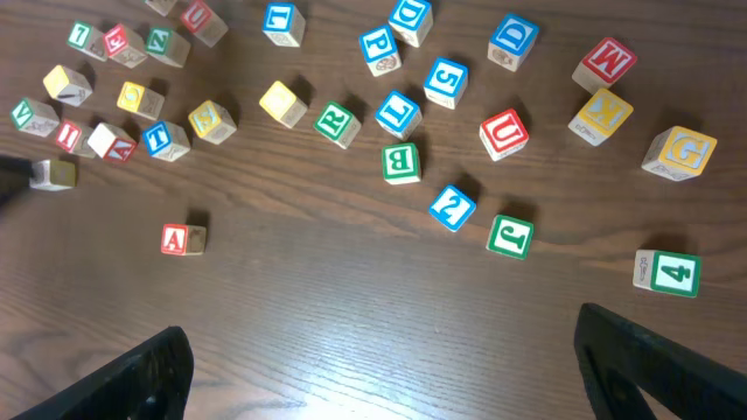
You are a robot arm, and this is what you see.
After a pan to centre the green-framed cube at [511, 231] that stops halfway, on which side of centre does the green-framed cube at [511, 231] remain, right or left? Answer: Right.
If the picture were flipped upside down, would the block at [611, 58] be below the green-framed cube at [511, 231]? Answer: Yes.
